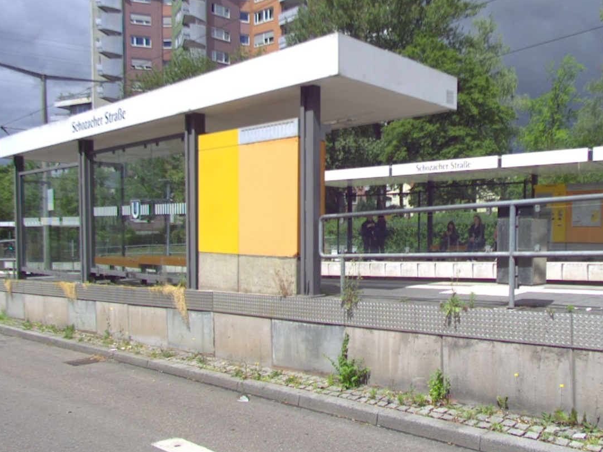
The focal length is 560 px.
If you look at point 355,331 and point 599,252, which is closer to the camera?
point 599,252

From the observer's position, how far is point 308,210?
6315 mm

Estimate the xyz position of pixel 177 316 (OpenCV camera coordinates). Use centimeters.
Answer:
(-174, 125, 811)

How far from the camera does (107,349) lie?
8.67 meters

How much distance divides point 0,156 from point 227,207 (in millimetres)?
8576

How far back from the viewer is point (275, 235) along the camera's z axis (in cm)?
664

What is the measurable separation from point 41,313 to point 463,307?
9.92 metres

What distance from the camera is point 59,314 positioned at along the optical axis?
11323 millimetres

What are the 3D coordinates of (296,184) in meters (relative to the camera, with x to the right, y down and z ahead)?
(-0.05, -0.46, 6.43)

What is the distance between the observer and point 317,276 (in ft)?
20.4

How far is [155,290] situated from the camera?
28.2 ft

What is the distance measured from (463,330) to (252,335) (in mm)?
2997

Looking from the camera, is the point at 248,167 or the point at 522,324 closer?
the point at 522,324

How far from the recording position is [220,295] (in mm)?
7336

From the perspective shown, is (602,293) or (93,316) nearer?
(602,293)

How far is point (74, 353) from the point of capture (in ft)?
29.9

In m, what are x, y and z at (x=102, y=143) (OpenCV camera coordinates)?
(-3.69, -1.49, 10.99)

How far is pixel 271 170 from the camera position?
264 inches

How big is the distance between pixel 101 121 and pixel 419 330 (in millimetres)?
6835

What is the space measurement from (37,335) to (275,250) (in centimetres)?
625

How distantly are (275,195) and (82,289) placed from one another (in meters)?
5.46

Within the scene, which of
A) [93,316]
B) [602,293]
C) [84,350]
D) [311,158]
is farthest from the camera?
[93,316]

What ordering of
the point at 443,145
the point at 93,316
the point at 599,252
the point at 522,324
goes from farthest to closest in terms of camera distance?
the point at 443,145 → the point at 93,316 → the point at 522,324 → the point at 599,252
